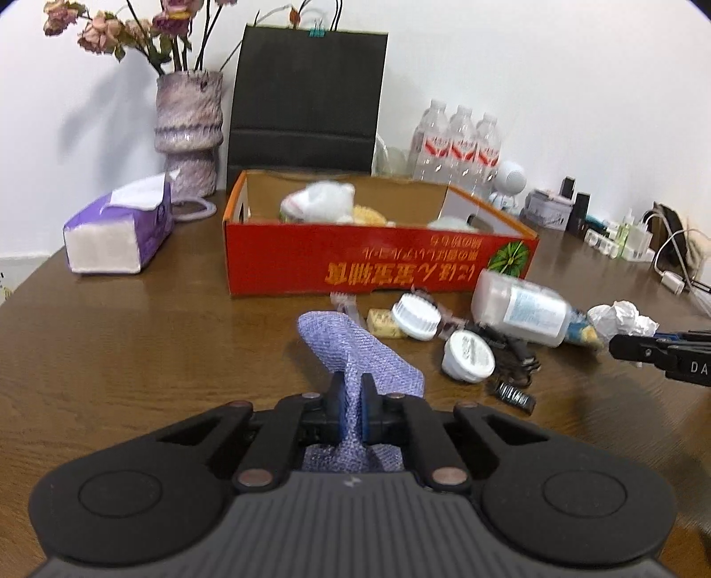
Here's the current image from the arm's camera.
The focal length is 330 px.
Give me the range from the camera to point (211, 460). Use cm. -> 6.3
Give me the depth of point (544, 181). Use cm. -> 72.5
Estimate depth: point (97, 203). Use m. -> 0.274
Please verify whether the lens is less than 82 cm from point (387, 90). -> Yep
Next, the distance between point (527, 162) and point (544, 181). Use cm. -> 8.0
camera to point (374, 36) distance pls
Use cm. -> 42.7
